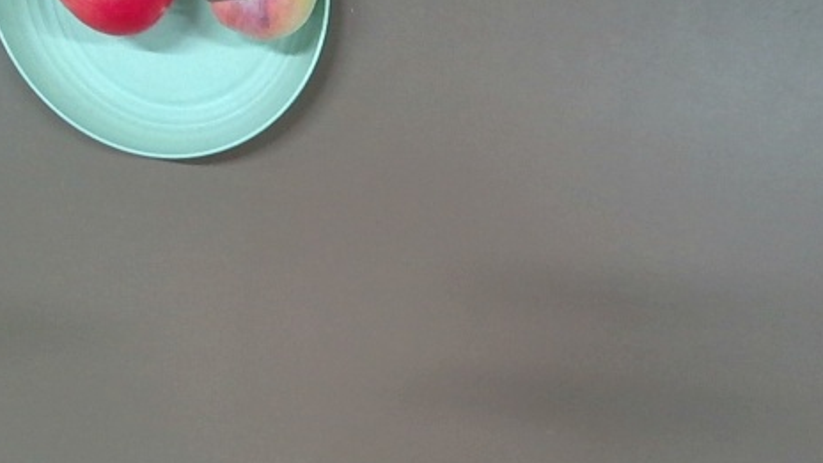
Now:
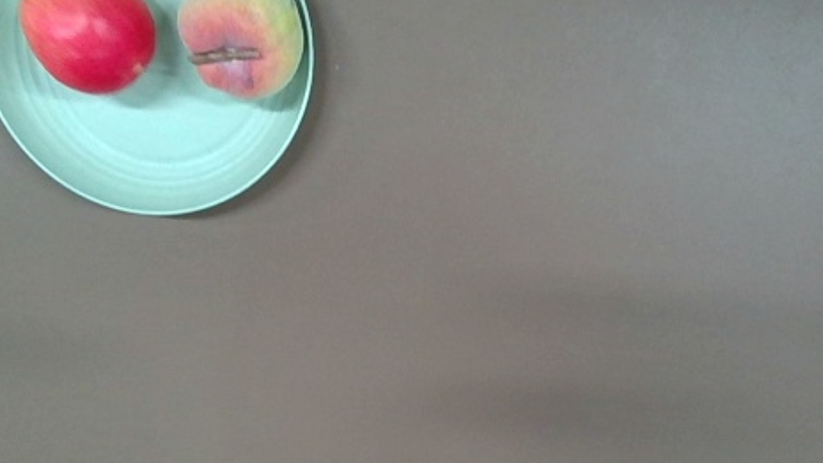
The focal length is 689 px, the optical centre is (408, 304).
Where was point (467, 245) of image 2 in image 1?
[480, 197]
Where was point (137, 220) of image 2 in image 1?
[147, 164]
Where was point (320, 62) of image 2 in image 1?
[335, 4]
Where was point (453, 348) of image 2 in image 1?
[463, 301]
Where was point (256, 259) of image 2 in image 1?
[267, 207]
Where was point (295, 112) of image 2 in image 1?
[309, 56]
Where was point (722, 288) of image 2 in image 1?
[735, 246]
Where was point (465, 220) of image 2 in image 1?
[479, 171]
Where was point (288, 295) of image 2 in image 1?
[298, 244]
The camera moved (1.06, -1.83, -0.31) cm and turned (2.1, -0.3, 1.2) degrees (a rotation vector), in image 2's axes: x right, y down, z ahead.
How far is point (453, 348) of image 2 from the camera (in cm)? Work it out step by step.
Match in image 1: (463, 301)
Lens distortion: small
Without the rotation = (463, 301) rotated by (-2.1, 0.3, -1.2) degrees = (467, 325)
Disparity in y = 325 - 348 = -23 px
Pixels from centre = 325 - 304 = 21 px
Depth = (focal length * move down - pixels from centre * move ahead) / disparity = (689 * (-1.83) - 21 * (-0.31)) / (-23) = (-1260.87 - (-6.51)) / (-23) = -1254.36 / (-23) = 54.5 cm
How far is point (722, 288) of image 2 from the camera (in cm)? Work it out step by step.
Match in image 1: (735, 246)
Lens distortion: small
Without the rotation = (735, 246) rotated by (-2.1, 0.3, -1.2) degrees = (738, 264)
Disparity in y = 264 - 288 = -24 px
Pixels from centre = 264 - 304 = -40 px
Depth = (focal length * move down - pixels from centre * move ahead) / disparity = (689 * (-1.83) - (-40) * (-0.31)) / (-24) = (-1260.87 - 12.4) / (-24) = -1273.27 / (-24) = 53.1 cm
